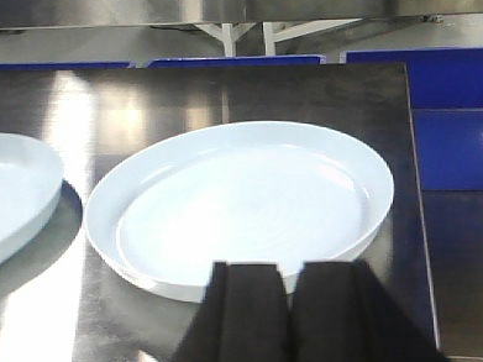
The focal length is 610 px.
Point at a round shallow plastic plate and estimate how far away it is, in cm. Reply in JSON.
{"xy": [288, 195], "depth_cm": 39.3}
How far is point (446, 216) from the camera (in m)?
1.079
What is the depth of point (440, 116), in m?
1.062
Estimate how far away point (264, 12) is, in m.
0.594
